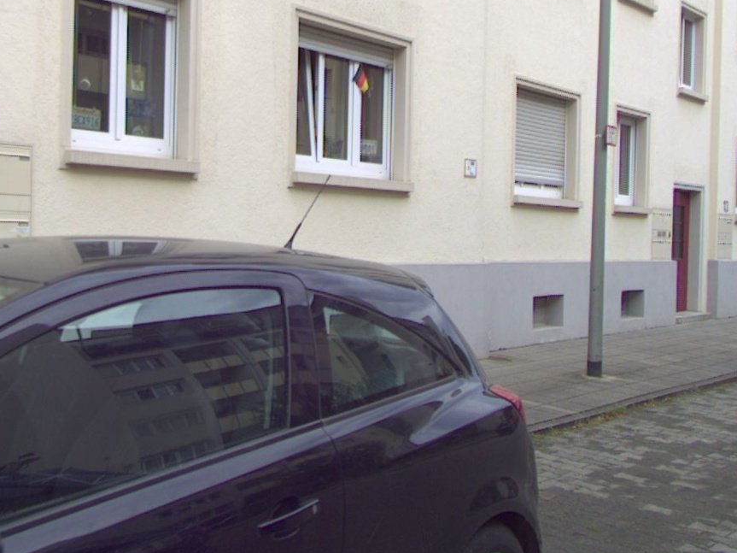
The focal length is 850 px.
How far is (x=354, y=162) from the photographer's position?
8.69 metres

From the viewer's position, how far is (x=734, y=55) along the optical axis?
56.1 feet

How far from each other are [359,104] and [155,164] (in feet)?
9.55

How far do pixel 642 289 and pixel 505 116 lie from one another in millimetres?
4770

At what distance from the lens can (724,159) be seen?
16.9 metres

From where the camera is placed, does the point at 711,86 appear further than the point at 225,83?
Yes

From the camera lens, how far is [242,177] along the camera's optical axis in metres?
7.21

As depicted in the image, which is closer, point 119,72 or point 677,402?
point 119,72

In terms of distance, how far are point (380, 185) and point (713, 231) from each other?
10.3 metres

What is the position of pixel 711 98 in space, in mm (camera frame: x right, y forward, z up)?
(6054, 16674, 3111)

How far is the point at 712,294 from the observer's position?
16.9 metres

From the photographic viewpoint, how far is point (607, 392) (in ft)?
28.1

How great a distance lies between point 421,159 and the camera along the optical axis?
9.23 meters

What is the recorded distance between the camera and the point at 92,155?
591 cm

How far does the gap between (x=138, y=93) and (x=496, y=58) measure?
5149 millimetres

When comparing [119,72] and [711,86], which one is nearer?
[119,72]

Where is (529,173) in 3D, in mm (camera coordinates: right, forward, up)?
(2041, 11741, 1307)

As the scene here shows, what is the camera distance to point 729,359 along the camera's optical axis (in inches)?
453

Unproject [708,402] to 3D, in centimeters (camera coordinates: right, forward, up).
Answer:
(310, 875, -112)

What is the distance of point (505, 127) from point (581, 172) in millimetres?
2060

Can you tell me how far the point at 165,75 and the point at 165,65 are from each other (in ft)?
0.27

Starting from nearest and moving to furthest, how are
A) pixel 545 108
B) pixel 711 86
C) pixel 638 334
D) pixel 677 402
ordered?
pixel 677 402
pixel 545 108
pixel 638 334
pixel 711 86

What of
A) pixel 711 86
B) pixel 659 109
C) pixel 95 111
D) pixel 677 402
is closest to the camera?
pixel 95 111
